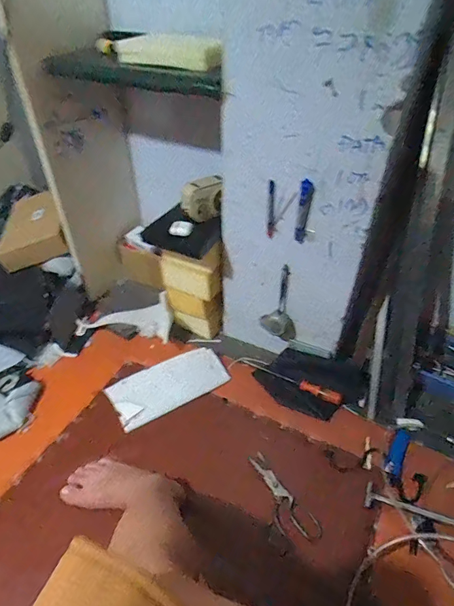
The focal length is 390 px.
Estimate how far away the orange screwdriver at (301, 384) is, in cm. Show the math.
Edges: (258, 369), (342, 401)
Real span across the line of sight ≈ 22.6 cm
Apparent span = sqrt((342 - 258)^2 + (401 - 369)^2) = 90 px
Distance = focal length * real span / apparent span = 390 * 22.6 / 90 = 97.9 cm
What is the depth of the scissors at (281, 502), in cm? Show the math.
Edges: (248, 457), (317, 540)
Real span across the line of sight ≈ 21.6 cm
Apparent span = sqrt((317 - 248)^2 + (540 - 457)^2) = 108 px
Distance = focal length * real span / apparent span = 390 * 21.6 / 108 = 78.0 cm
